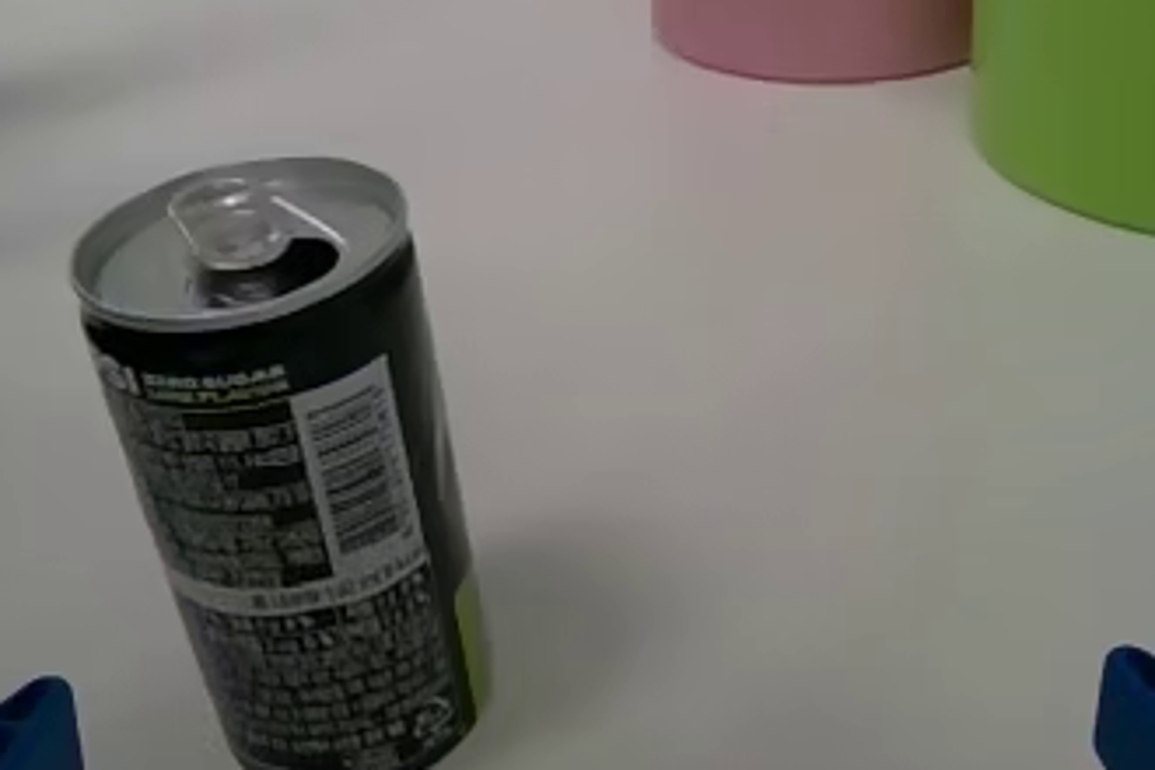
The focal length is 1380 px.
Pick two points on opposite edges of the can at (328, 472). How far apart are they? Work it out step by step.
Actual size ≈ 4.9 cm
Edges: (144, 507), (450, 450)
Size in pixels = √((450 - 144)² + (507 - 450)²) = 311 px
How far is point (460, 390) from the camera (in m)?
0.355
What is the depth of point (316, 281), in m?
0.201
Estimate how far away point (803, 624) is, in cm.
27.4
